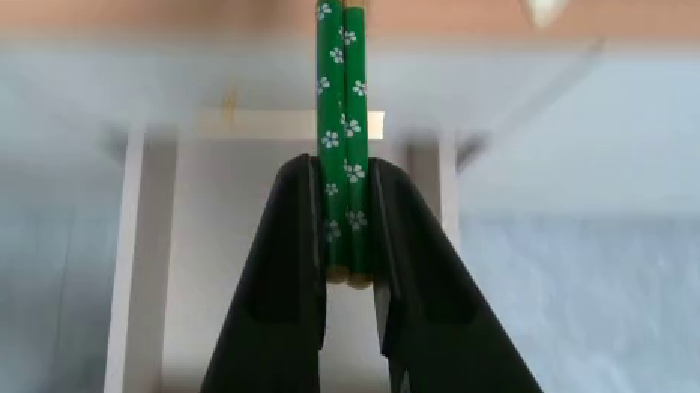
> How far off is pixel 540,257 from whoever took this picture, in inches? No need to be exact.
39 in
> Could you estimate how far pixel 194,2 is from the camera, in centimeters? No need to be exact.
26 cm
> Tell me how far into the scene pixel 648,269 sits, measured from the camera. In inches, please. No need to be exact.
40 in
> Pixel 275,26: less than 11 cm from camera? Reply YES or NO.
NO
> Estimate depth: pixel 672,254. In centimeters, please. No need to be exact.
102 cm
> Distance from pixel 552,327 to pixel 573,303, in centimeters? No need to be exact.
6 cm
